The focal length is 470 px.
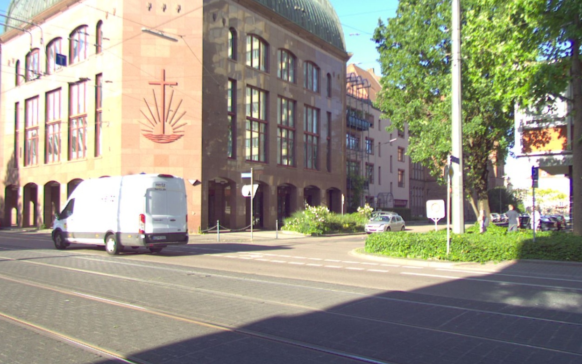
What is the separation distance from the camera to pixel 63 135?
33.7 metres

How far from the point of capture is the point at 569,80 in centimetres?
1707

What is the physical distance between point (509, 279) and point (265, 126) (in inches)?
1042

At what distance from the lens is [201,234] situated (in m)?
15.5

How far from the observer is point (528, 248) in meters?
14.8

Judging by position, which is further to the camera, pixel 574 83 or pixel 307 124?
pixel 307 124

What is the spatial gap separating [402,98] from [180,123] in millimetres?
13884

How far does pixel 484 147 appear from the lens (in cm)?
2829

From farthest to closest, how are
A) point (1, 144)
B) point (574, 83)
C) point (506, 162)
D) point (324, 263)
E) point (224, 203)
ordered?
1. point (1, 144)
2. point (224, 203)
3. point (506, 162)
4. point (574, 83)
5. point (324, 263)

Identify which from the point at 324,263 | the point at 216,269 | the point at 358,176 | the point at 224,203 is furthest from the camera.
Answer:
the point at 358,176

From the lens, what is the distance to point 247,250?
760 inches

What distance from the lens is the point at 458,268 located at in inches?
536

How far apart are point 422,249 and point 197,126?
18.3 meters

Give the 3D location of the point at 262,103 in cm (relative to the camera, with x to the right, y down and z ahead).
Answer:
(-215, -576, 3545)

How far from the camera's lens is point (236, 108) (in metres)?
32.6

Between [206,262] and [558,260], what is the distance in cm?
1072

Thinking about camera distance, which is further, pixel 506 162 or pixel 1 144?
pixel 1 144

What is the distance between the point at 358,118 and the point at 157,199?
146 feet

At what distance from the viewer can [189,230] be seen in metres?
15.0

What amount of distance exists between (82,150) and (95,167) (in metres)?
2.39

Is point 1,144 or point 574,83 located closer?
point 574,83

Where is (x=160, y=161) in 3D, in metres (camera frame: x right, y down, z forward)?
(-8.10, -1.20, 28.87)

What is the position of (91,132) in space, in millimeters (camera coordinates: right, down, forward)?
(-13371, -3226, 31186)
